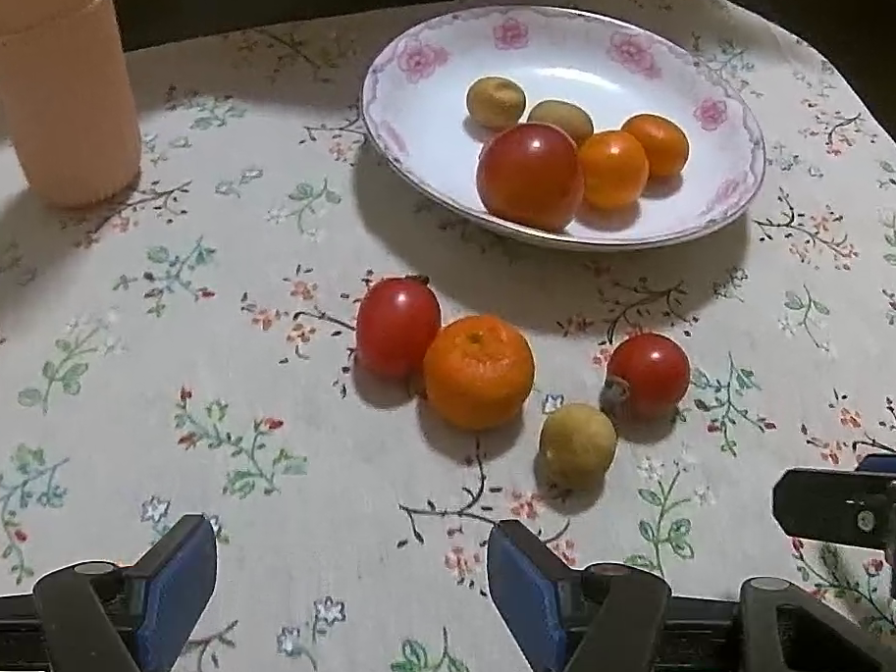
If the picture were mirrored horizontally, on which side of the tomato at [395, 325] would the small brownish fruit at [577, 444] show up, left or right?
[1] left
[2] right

1

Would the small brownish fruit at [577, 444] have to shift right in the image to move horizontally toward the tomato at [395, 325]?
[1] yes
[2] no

2

